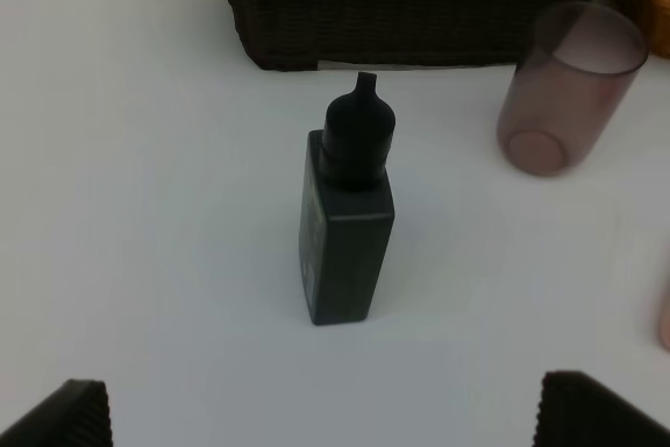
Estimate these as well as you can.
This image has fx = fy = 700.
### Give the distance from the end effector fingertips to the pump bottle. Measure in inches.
about 8.2 inches

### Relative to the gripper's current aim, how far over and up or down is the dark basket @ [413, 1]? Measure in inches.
right: 2.9 inches, then up: 1.0 inches

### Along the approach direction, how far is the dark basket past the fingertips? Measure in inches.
about 15.9 inches

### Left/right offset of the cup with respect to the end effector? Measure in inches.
right: 6.2 inches

